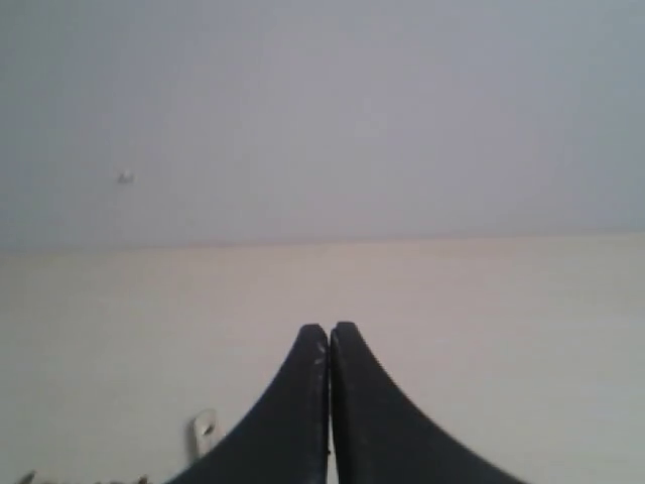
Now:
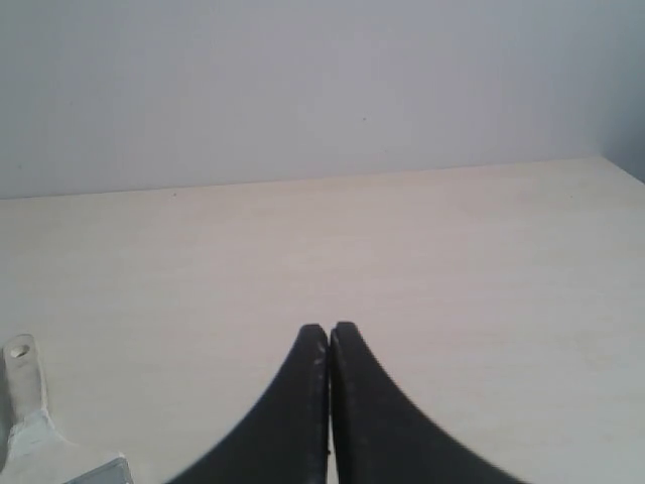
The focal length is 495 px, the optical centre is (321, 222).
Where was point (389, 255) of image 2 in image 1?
[526, 347]
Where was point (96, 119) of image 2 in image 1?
[253, 190]
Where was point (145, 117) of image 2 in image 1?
[294, 188]
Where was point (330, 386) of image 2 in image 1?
on the gripper
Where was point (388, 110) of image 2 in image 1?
[528, 182]
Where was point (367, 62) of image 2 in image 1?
[507, 139]
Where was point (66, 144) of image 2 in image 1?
[228, 209]
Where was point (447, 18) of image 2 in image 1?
[598, 98]
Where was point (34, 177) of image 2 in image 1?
[202, 234]
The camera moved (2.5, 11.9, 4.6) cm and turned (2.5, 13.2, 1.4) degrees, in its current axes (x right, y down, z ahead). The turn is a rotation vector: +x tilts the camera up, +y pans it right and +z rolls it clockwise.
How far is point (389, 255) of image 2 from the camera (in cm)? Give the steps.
In image 1: (526, 347)
Lens distortion: small
Without the rotation = (526, 347) rotated by (-2.5, -13.2, -1.4) degrees = (407, 358)
Parallax in y = 358 - 255 = 103 px
Pixels from centre = 358 - 222 = 136 px
Depth = (focal length · move down - pixels from centre · move ahead) / parallax = (495 · 11.9 - 136 · 4.6) / 103 = (5890.5 - 625.6) / 103 = 5264.9 / 103 = 51.1 cm
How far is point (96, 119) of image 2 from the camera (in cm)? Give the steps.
In image 1: (253, 190)
Lens distortion: small
Without the rotation = (253, 190) rotated by (-2.5, -13.2, -1.4) degrees = (130, 214)
Parallax in y = 214 - 119 = 95 px
Pixels from centre = 214 - 222 = -8 px
Depth = (focal length · move down - pixels from centre · move ahead) / parallax = (495 · 11.9 - (-8) · 4.6) / 95 = (5890.5 - (-36.8)) / 95 = 5927.3 / 95 = 62.4 cm
